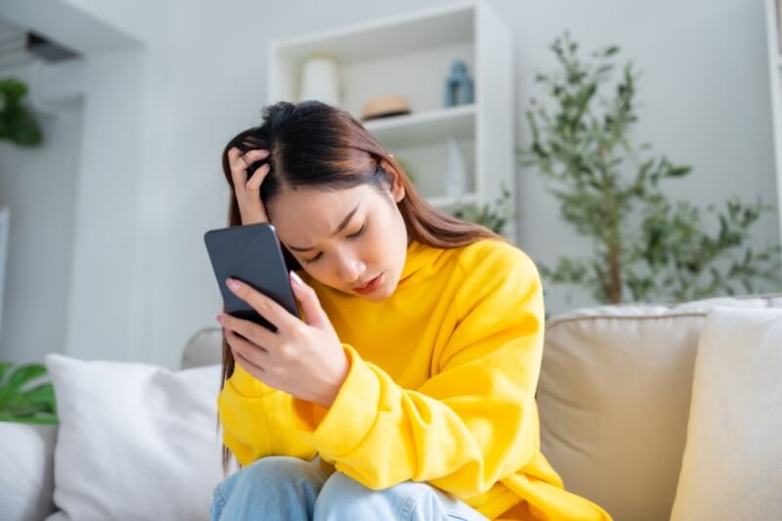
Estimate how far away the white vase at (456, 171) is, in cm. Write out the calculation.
Edges: (456, 139), (456, 197)
Actual size ≈ 19.1 cm
Size in the image = 197 − 139 = 58 px
Focal length ≈ 860 px
Distance from the camera = focal length × actual size / size in the image = 860 × 19.1 / 58 = 283.2 cm
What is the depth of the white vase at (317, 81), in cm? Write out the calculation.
Edges: (322, 56), (322, 102)
Actual size ≈ 16.6 cm
Size in the image = 102 − 56 = 46 px
Distance from the camera = focal length × actual size / size in the image = 860 × 16.6 / 46 = 310.3 cm
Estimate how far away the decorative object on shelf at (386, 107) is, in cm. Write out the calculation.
Edges: (360, 112), (410, 104)
Actual size ≈ 17.1 cm
Size in the image = √((410 − 360)² + (112 − 104)²) = 51 px
Distance from the camera = focal length × actual size / size in the image = 860 × 17.1 / 51 = 288.4 cm
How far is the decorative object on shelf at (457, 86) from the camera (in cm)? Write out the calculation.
Edges: (459, 59), (459, 105)
Actual size ≈ 15.5 cm
Size in the image = 105 − 59 = 46 px
Distance from the camera = focal length × actual size / size in the image = 860 × 15.5 / 46 = 289.8 cm
